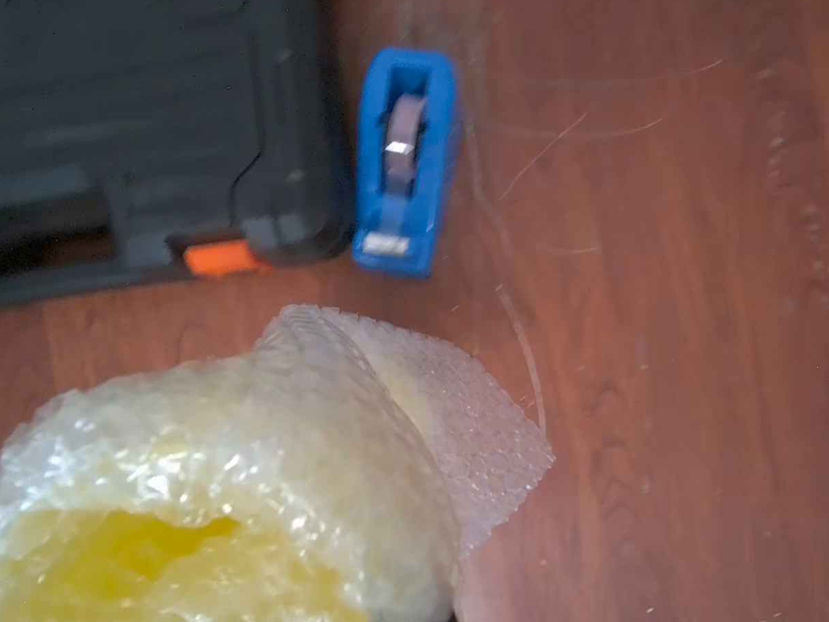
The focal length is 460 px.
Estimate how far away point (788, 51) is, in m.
0.298
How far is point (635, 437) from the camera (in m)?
0.305
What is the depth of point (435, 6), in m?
0.315
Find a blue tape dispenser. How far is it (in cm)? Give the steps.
Position in the image: (412, 103)
Edges: (357, 160), (453, 165)
Span in the image = sqrt((453 - 357)^2 + (165 - 160)^2) = 96 px
True span: about 5.7 cm
Depth = focal length * true span / span in the image = 460 * 5.7 / 96 = 27.3 cm
